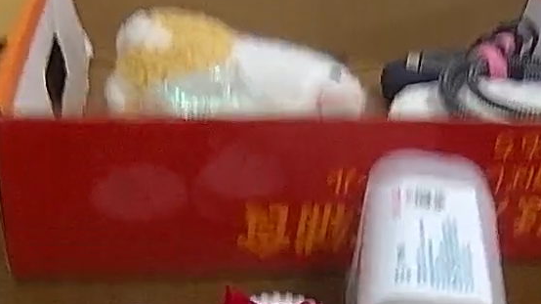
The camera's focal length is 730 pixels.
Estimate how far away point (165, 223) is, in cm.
26.3
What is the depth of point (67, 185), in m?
0.248
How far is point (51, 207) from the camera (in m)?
0.253
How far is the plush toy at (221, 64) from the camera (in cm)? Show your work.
Actual size ≈ 10.8 cm
Endpoints: (117, 60), (350, 71)
Apparent size = √((350 − 117)² + (71 − 60)²) = 233 px
Depth = focal length × actual size ÷ apparent size = 730 × 10.8 ÷ 233 = 33.8 cm
